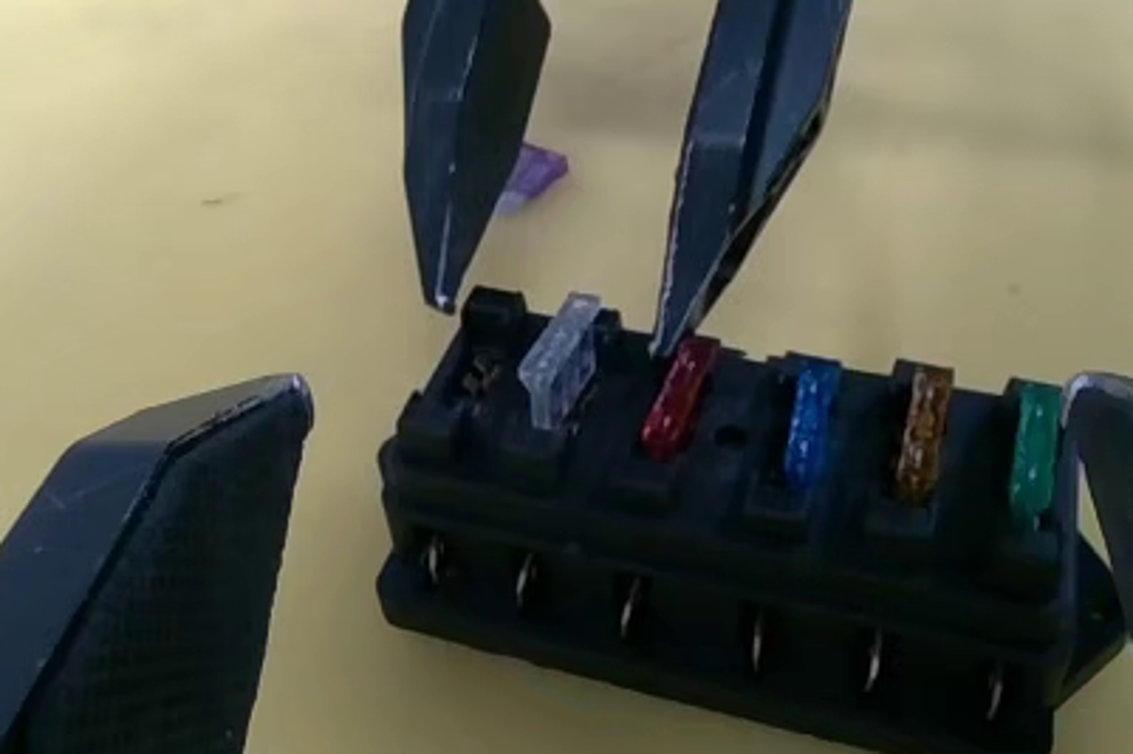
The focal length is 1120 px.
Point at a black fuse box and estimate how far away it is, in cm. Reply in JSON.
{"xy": [840, 611], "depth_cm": 14.1}
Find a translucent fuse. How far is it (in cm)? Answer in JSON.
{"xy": [558, 368], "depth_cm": 15.4}
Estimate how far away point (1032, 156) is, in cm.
24.3
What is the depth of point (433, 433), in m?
0.15
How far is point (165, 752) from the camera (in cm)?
7.2
